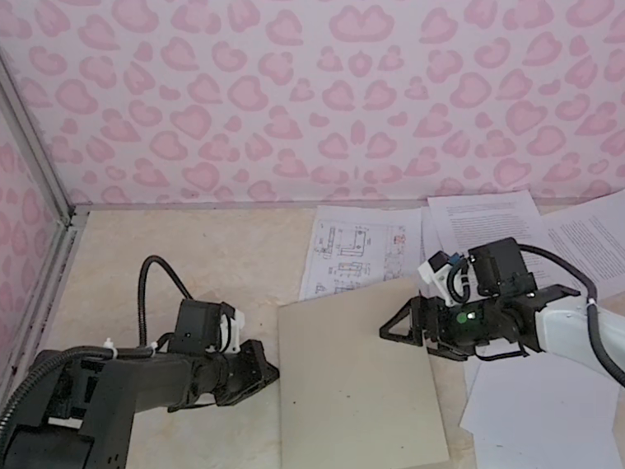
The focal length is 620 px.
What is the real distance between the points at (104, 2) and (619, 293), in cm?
98.9
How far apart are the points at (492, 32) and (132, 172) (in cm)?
71.2
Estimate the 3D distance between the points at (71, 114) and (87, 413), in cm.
74.6
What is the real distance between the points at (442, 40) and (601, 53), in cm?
26.7
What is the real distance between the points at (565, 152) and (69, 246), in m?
0.97
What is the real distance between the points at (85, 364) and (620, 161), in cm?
104.9
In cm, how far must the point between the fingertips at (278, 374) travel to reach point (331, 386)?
8.8
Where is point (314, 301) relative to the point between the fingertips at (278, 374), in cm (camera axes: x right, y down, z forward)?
5.6, -11.0, 10.2
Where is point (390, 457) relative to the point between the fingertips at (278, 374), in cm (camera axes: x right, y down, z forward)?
17.1, 10.6, -8.6
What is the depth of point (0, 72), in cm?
100.9
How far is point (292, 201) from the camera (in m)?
1.27
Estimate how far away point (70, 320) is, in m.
1.08
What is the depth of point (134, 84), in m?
1.06
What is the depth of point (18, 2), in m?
0.94
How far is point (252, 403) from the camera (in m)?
0.94
